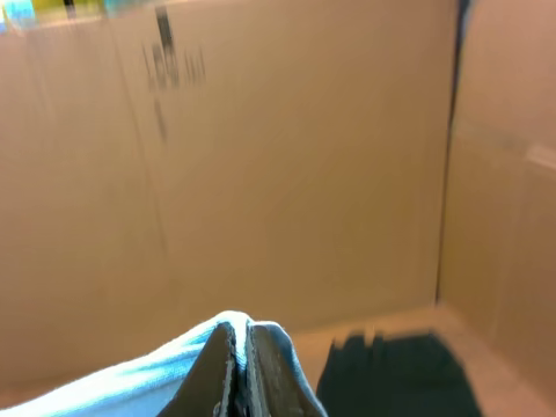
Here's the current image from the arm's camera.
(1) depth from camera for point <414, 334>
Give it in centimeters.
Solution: 93.0 centimeters
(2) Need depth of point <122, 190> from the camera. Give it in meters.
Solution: 0.738 meters
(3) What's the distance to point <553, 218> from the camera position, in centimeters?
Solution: 67.4 centimeters
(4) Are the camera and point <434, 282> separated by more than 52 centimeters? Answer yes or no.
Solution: yes
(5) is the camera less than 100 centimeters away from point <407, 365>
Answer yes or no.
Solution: yes
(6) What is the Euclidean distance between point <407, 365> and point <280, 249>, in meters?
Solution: 0.368 meters
